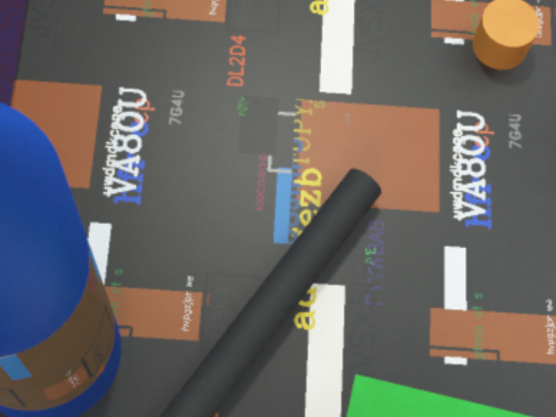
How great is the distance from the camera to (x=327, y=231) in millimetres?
624

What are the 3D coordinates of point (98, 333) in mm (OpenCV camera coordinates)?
(-91, 63, 524)

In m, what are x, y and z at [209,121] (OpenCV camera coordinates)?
(-0.044, -0.057, 0.677)

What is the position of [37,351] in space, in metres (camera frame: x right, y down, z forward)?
(-0.108, 0.064, 0.466)

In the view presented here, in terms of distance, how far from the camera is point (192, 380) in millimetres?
589

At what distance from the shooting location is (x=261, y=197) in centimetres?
65.8

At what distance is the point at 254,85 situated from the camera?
68.8cm

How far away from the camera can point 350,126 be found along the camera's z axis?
680mm

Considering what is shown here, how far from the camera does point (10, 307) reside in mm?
404

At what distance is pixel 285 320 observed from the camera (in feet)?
2.014

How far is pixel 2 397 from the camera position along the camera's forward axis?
533mm

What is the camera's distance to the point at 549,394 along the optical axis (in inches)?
24.34
